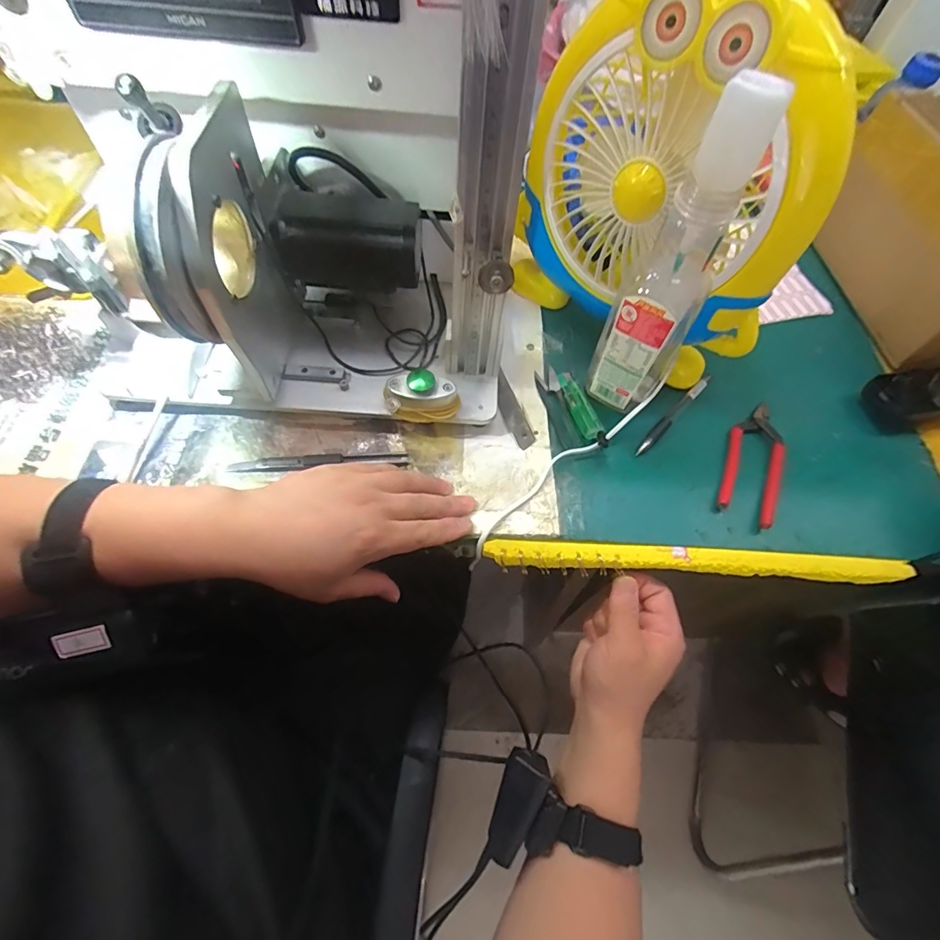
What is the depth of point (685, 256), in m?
0.325
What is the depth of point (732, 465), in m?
0.407
